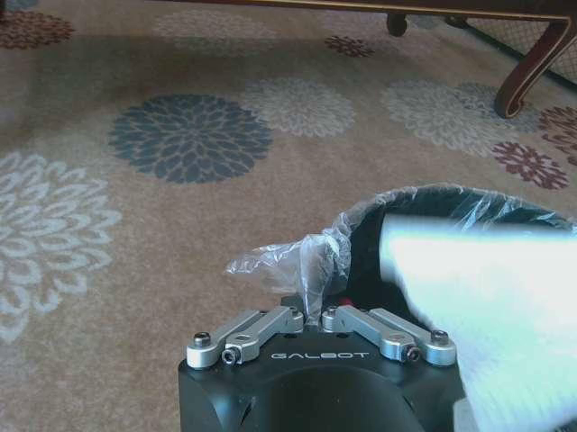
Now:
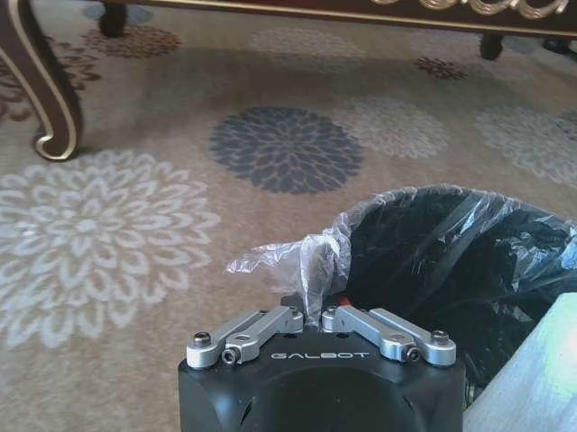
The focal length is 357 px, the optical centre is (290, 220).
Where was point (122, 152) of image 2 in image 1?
[6, 155]
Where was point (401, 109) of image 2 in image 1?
[310, 89]
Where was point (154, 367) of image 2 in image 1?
[49, 377]
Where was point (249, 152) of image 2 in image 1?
[152, 144]
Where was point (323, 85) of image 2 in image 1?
[231, 69]
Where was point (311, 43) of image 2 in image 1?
[219, 26]
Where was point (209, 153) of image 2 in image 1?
[108, 148]
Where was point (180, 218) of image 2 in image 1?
[77, 219]
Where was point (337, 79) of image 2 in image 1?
[246, 62]
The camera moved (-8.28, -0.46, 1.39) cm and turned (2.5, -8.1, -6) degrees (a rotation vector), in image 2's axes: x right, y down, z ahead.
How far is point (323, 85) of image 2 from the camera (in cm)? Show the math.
Same point in image 1: (231, 69)
Lens distortion: small
Without the rotation = (231, 69) rotated by (-2.5, 8.1, 6) degrees = (297, 86)
Shift in x = 297 − 323 = -26 px
Pixels from centre = 297 − 290 = 7 px
Depth = (focal length × move right − pixels from centre × move ahead) ÷ shift = (357 × (-8.28) − 7 × 1.39) ÷ (-26) = (-2955.96 − 9.73) ÷ (-26) = -2965.69 ÷ (-26) = 114.1 cm
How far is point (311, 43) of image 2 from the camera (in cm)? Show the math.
Same point in image 1: (219, 26)
Lens distortion: small
Without the rotation = (219, 26) rotated by (-2.5, 8.1, 6) degrees = (290, 45)
Shift in x = 290 − 311 = -21 px
Pixels from centre = 290 − 290 = 0 px
Depth = (focal length × move right − pixels from centre × move ahead) ÷ shift = (357 × (-8.28) − 0 × 1.39) ÷ (-21) = (-2955.96 − 0) ÷ (-21) = -2955.96 ÷ (-21) = 140.8 cm
